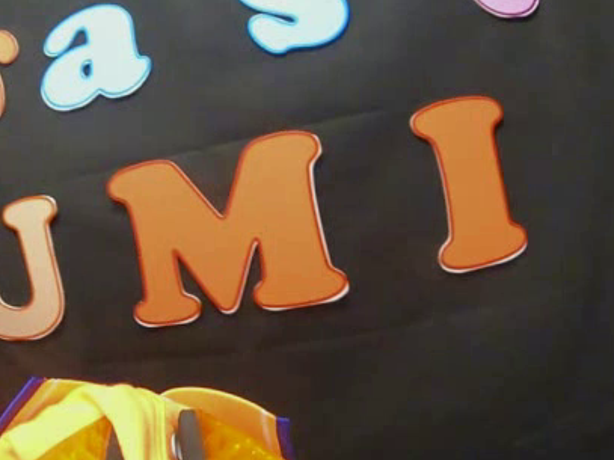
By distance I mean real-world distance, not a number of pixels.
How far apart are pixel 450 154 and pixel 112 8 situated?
719 mm

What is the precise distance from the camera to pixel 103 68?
32.13 inches

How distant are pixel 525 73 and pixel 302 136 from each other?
1.545ft

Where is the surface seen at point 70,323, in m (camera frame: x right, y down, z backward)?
(-0.432, 0.210, -0.819)

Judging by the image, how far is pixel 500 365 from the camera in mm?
816

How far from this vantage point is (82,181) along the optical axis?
0.81 m

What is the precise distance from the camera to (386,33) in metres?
0.82

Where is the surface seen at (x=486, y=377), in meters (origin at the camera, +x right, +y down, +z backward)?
(0.352, 0.305, -0.817)

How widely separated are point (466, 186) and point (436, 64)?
0.827 feet

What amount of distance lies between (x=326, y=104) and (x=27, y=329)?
2.447 feet

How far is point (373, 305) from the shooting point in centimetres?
82.0

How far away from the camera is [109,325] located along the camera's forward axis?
819mm

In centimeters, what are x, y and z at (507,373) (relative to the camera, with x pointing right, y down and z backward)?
(39.6, 29.9, -81.6)

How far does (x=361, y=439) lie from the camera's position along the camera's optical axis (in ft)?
2.70

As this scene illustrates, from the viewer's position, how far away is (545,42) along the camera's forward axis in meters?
0.82

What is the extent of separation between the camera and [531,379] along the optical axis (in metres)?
0.81

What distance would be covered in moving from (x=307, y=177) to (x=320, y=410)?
47.1 cm

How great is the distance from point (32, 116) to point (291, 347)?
0.70 m
